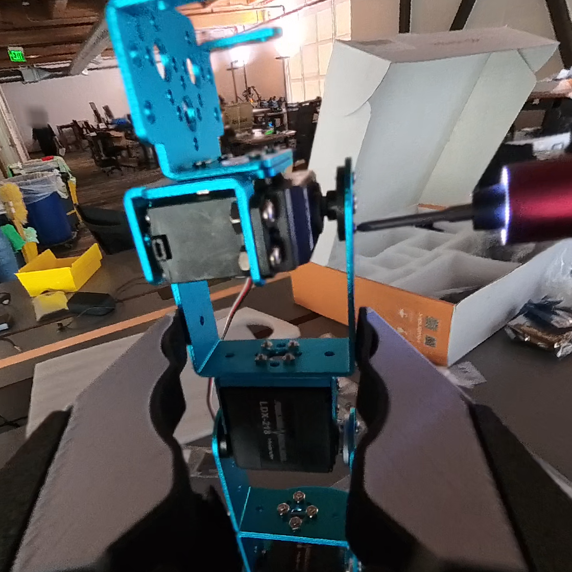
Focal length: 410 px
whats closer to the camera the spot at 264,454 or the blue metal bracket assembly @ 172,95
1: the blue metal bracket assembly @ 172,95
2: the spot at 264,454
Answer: 1
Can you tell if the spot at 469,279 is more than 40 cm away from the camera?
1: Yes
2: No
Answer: 1
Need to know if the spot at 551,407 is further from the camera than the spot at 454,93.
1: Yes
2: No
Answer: 2
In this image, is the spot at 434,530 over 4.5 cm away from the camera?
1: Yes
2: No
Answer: 1
